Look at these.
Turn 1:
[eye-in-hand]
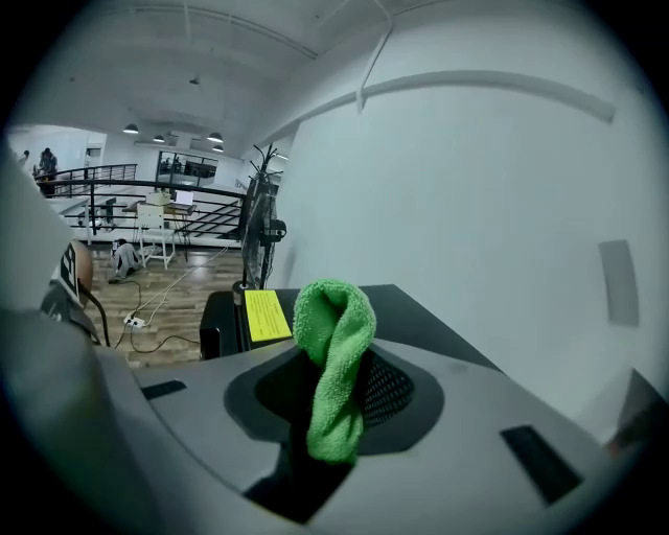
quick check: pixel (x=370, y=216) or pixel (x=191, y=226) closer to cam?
pixel (x=370, y=216)

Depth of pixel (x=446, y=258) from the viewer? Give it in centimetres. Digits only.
48.8

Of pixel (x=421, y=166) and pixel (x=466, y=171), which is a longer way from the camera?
pixel (x=421, y=166)

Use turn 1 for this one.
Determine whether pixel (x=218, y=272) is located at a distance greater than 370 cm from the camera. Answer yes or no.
No.

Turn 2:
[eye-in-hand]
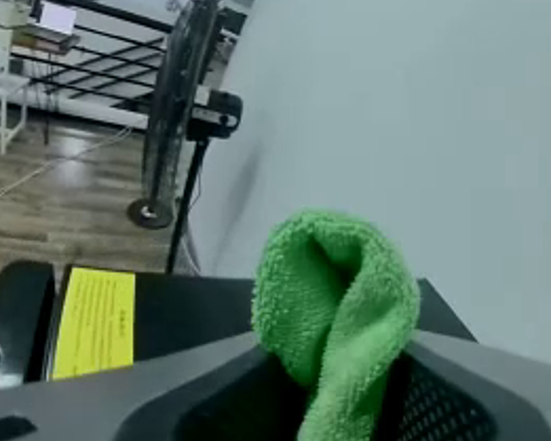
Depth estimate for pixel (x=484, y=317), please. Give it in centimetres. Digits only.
48.0

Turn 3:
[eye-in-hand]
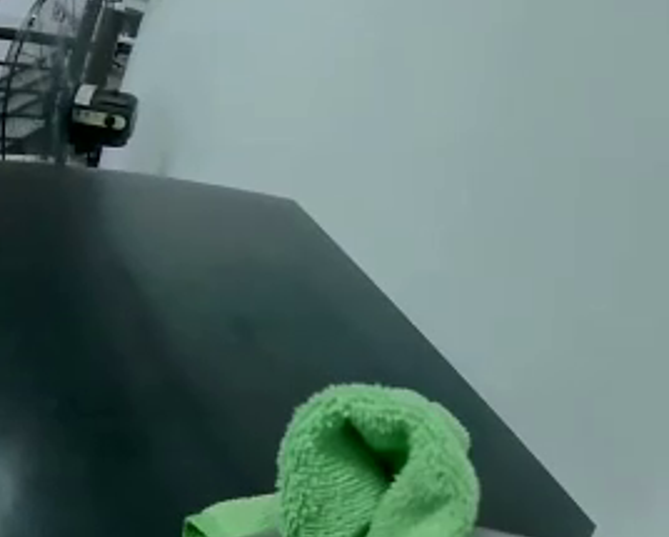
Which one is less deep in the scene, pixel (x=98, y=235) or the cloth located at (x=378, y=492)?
cloth located at (x=378, y=492)

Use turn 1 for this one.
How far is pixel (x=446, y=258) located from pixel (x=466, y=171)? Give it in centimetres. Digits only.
32.8

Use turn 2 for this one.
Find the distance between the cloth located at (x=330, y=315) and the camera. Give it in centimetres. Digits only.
9.4

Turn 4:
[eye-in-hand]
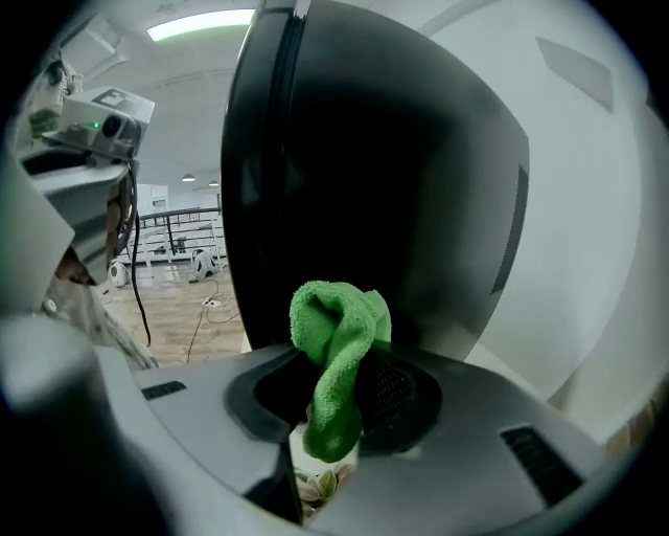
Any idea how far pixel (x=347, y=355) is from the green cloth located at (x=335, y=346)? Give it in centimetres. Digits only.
1.0

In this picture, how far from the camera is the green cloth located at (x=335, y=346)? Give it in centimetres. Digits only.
8.4

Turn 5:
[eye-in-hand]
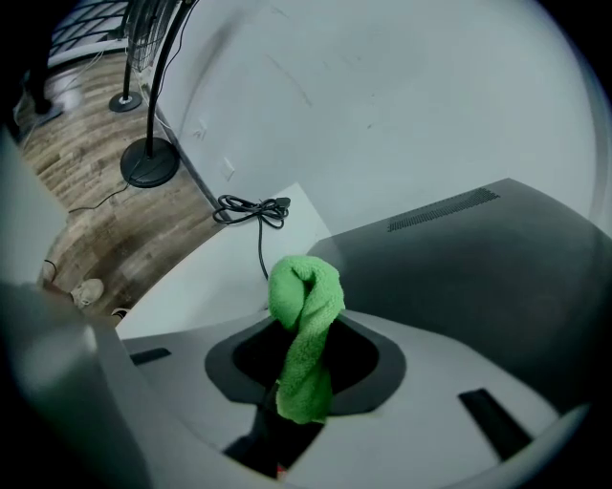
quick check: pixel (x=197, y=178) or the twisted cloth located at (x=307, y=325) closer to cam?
twisted cloth located at (x=307, y=325)

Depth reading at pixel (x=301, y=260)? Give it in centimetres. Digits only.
8.6

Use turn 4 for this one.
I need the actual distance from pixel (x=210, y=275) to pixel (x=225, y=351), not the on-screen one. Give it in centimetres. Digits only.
176.6

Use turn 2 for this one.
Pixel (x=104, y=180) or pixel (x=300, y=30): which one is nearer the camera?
pixel (x=300, y=30)

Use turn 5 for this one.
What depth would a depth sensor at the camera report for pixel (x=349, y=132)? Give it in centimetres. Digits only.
38.2

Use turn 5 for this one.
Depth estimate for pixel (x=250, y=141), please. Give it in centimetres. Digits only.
53.1

